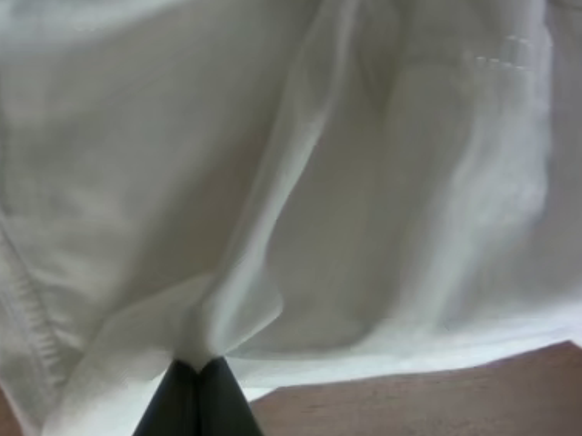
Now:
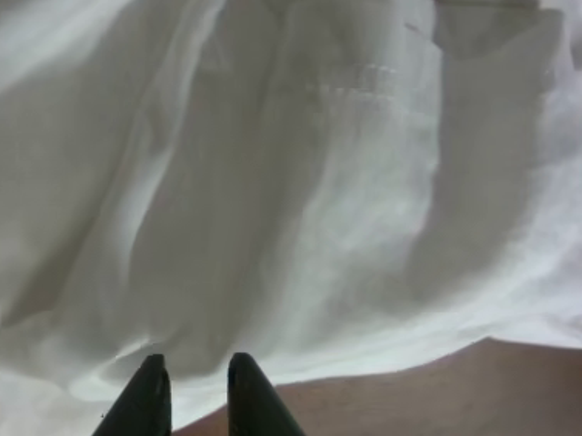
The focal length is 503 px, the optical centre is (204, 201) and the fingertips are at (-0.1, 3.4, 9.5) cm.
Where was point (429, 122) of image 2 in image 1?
[545, 108]
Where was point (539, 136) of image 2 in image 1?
out of view
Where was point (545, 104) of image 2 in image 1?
out of view
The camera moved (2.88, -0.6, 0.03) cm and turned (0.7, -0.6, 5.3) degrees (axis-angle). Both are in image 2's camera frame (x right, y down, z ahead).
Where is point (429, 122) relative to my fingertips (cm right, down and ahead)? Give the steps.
Match in image 1: (545, 108)
Lens distortion: small
With the camera's turn undone = (545, 108) rotated by (-0.7, 0.6, -5.3) degrees = (542, 82)
Parallax in x = 542 - 429 = 113 px
Pixels from centre = 542 - 204 = 338 px
Depth = (focal length * move right - pixels from centre * move ahead) / parallax = (503 * 2.88 - 338 * 0.03) / 113 = (1448.64 - 10.14) / 113 = 1438.5 / 113 = 12.7 cm
Right of the camera = (x - centre x) * depth / focal length = (429 - 204) * 12.7 / 503 = 5.7 cm
Down from the camera = (y - centre y) * depth / focal length = (122 - 201) * 12.7 / 503 = -2.0 cm
From the fingertips = (right, down, depth) - fingertips = (5.7, -2.0, 12.7) - (-0.1, 3.4, 9.5) = (5.8, -5.4, 3.2) cm
Would closing now pinch that exact spot? no
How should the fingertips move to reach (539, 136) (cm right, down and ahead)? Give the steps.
Match in image 1: out of view, so can't triangulate
Estimated depth: about 13.1 cm
Right of the camera = (x - centre x) * depth / focal length = (539 - 204) * 13.1 / 503 = 8.7 cm
Down from the camera = (y - centre y) * depth / focal length = (136 - 201) * 13.1 / 503 = -1.7 cm
From the fingertips = (right, down, depth) - fingertips = (8.7, -1.7, 13.1) - (-0.1, 3.4, 9.5) = (8.8, -5.1, 3.6) cm
Would closing now pinch that exact spot? no
